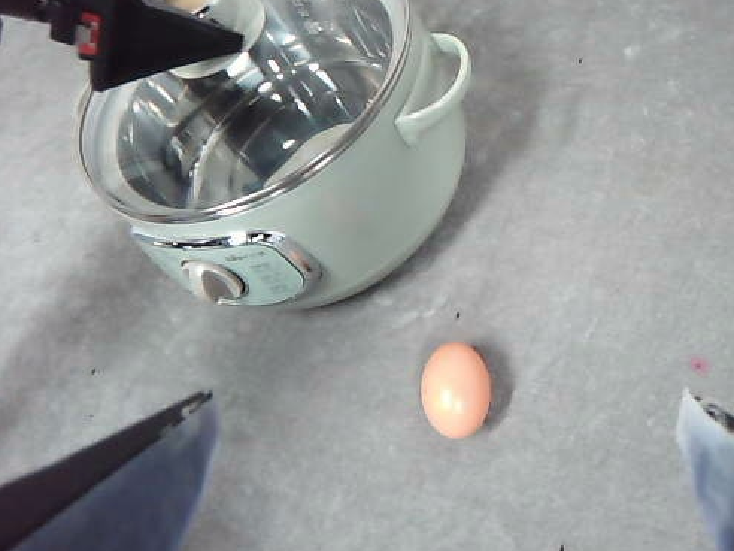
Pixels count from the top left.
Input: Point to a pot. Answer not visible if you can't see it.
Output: x=294, y=118
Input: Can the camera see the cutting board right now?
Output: No
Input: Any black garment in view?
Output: No
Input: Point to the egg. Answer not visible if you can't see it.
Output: x=455, y=391
